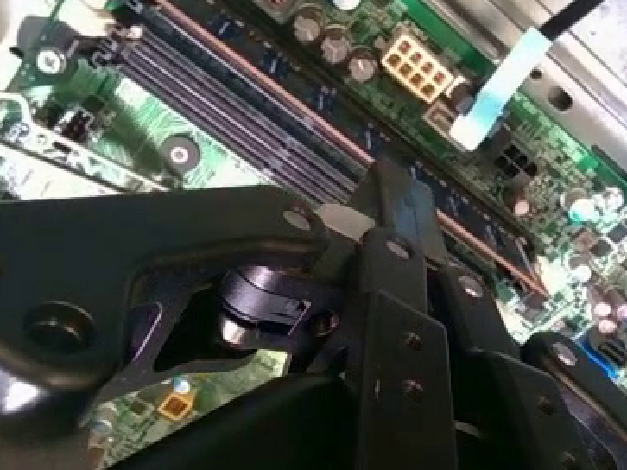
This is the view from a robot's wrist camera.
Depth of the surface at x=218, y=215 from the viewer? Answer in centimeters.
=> 10 centimeters
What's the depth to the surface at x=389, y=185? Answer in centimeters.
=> 15 centimeters
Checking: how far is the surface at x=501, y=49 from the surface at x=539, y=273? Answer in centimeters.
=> 7 centimeters
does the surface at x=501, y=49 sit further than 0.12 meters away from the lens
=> yes
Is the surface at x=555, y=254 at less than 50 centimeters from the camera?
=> yes
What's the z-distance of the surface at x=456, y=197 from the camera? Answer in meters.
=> 0.20 meters
